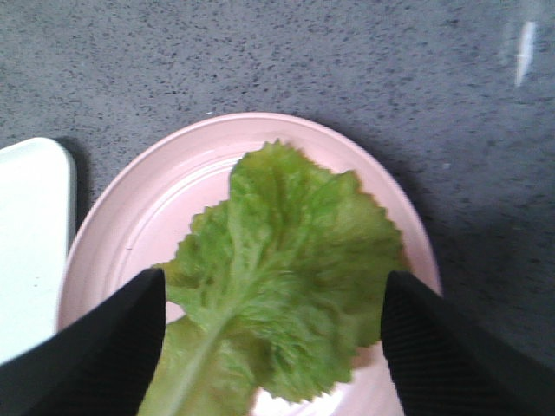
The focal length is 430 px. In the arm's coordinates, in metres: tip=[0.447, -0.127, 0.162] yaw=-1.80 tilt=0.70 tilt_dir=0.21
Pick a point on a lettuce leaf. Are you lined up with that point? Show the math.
Lettuce leaf: at (286, 261)
Spot straight below the gripper: (335, 304)
Gap right in the image ≈ -0.024 m
Gap up in the image ≈ 0.020 m
Image right, in the arm's axes = (cos(yaw), sin(yaw)) = (cos(-1.80), sin(-1.80)) = (-0.227, -0.974)
Image up, in the arm's axes = (-sin(yaw), cos(yaw)) = (0.974, -0.227)
Move = gap right × image right + gap up × image up = -0.024 × (-0.227, -0.974) + 0.020 × (0.974, -0.227) = (0.025, 0.019) m
Goal = tip + move = (0.447, -0.127) + (0.025, 0.019) = (0.472, -0.108) m
Distance to move = √(0.025² + 0.019²) = 0.031 m
Lined up (within 0.02 m)? 0.031 ≥ 0.02, so no
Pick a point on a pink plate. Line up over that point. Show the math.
Pink plate: at (114, 235)
Spot straight below the gripper: (335, 304)
Gap right in the image ≈ -0.129 m
Gap up in the image ≈ 0.038 m
Image right, in the arm's axes = (cos(yaw), sin(yaw)) = (cos(-1.80), sin(-1.80)) = (-0.227, -0.974)
Image up, in the arm's axes = (-sin(yaw), cos(yaw)) = (0.974, -0.227)
Move = gap right × image right + gap up × image up = -0.129 × (-0.227, -0.974) + 0.038 × (0.974, -0.227) = (0.066, 0.117) m
Goal = tip + move = (0.447, -0.127) + (0.066, 0.117) = (0.513, -0.010) m
Distance to move = √(0.066² + 0.117²) = 0.134 m
Lined up already (within 0.02 m)? 0.134 ≥ 0.02, so no
